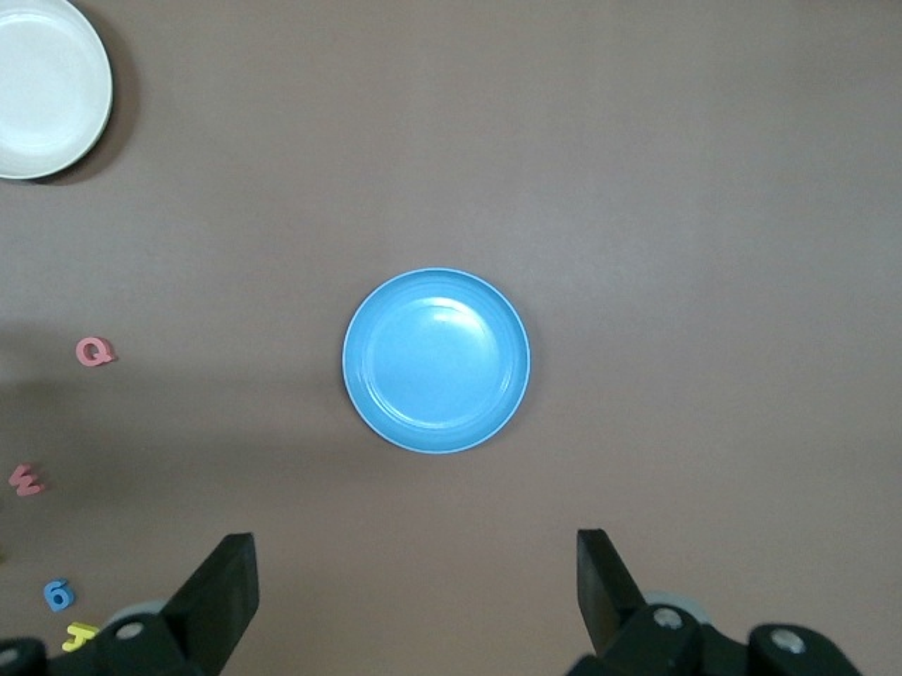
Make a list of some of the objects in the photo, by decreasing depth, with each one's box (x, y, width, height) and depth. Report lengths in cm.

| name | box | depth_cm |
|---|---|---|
| blue number 6 | [44, 579, 31, 34] | 61.0 |
| blue plate | [342, 269, 188, 184] | 59.1 |
| white plate | [0, 0, 113, 179] | 57.7 |

